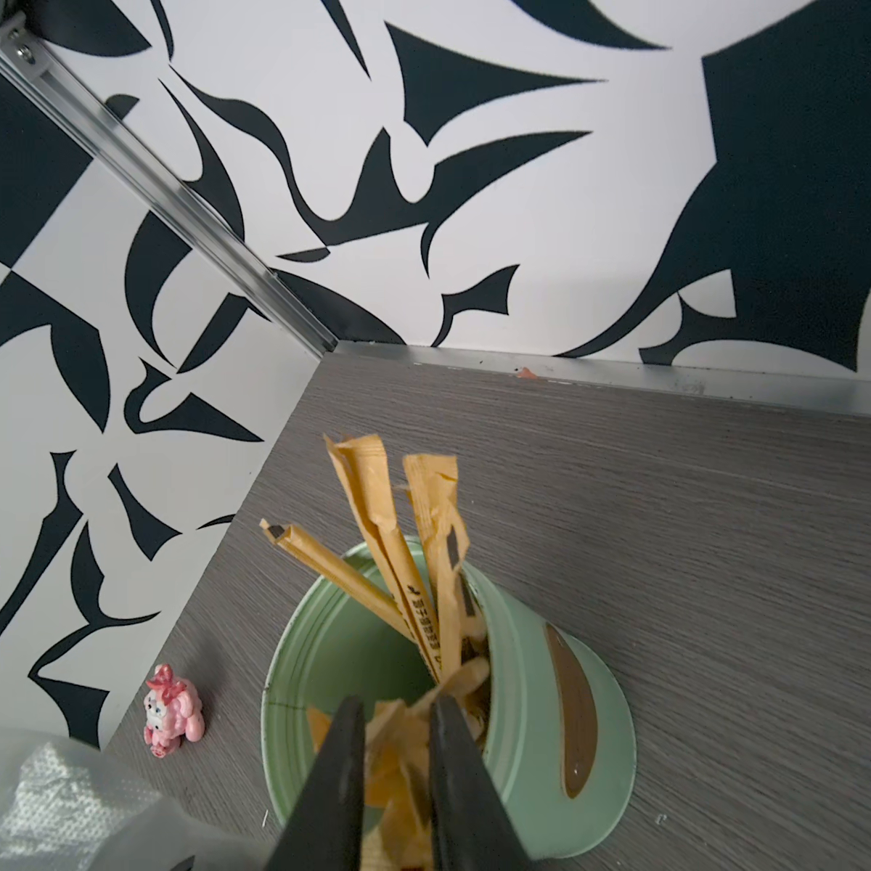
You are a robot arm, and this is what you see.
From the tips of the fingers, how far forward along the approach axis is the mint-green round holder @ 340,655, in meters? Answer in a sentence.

Counting only the direction the gripper points, the mint-green round holder @ 340,655 is ahead of the jaw tips by 0.097 meters.

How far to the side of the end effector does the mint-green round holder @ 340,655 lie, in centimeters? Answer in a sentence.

The left/right gap between the gripper fingers and the mint-green round holder @ 340,655 measures 3.1 centimeters left.

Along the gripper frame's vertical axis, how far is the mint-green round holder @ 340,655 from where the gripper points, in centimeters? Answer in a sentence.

The gripper's vertical error to the mint-green round holder @ 340,655, expressed in its own frame, is 9.5 centimeters down.

